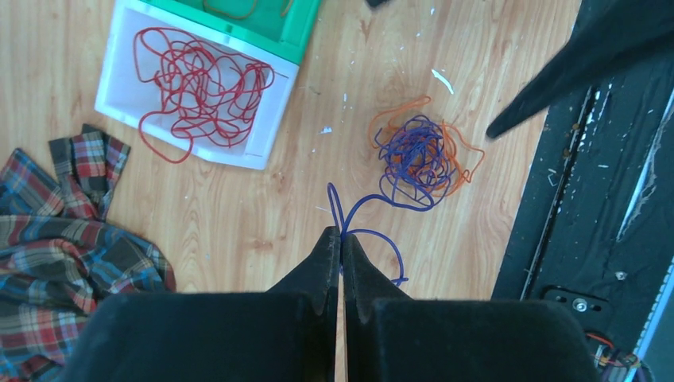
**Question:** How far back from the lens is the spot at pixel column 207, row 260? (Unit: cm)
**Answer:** Roughly 45.8 cm from the viewpoint.

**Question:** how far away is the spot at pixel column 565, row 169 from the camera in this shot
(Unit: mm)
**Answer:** About 363 mm.

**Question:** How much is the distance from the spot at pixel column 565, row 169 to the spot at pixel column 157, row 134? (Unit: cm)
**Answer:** About 43.0 cm.

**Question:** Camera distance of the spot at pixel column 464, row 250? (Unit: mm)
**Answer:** 392 mm or so.

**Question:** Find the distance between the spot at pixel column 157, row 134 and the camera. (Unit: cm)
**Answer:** Depth: 35.1 cm.

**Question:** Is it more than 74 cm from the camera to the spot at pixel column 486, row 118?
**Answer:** no

